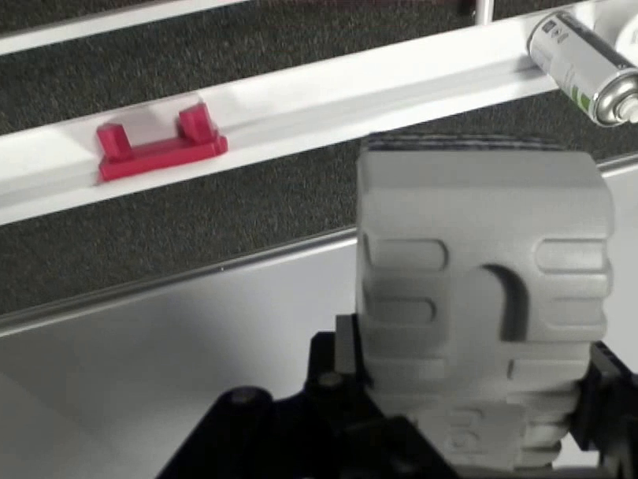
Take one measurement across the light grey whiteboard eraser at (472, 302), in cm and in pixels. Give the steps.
True size ~ 5.6 cm
Opposite edges: (356, 301), (603, 305)
Apparent size = sqrt((603 - 356)**2 + (305 - 301)**2) = 247 px
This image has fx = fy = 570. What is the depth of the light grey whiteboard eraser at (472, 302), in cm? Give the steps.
Distance from the camera = focal length * true size / apparent size = 570 * 5.6 / 247 = 12.9 cm
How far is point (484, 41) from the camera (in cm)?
72.3
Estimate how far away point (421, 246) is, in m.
0.12
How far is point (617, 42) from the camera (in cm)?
69.4
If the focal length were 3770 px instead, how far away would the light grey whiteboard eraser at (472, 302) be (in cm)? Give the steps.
Distance from the camera = focal length * true size / apparent size = 3770 * 5.6 / 247 = 85.5 cm
